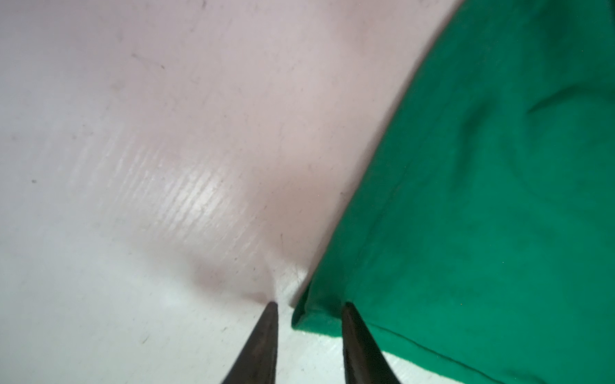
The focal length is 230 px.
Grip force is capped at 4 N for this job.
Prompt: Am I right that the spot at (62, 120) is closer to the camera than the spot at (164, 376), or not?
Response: yes

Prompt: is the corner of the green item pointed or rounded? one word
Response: Pointed

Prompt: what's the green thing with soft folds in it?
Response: a piece of fabric

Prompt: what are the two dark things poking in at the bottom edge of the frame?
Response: gripper fingers

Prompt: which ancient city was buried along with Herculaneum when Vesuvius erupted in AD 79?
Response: Pompeii

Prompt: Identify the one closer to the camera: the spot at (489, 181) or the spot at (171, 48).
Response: the spot at (171, 48)

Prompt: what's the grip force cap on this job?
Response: The grip force cap is 4 N.

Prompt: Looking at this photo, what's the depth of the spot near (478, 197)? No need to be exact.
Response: 10 cm

